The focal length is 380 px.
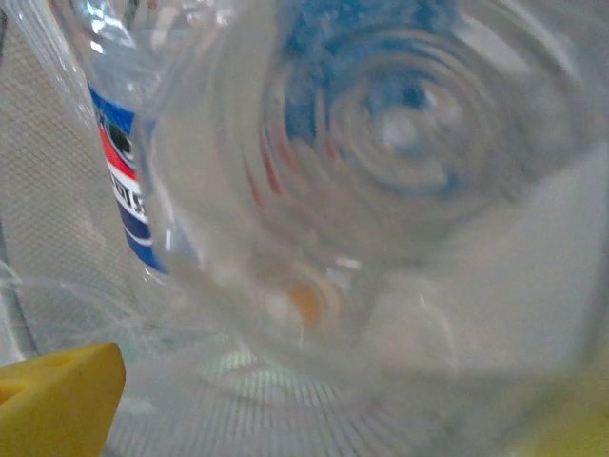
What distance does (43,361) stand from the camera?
0.080 metres

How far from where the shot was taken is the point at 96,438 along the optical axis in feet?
0.278
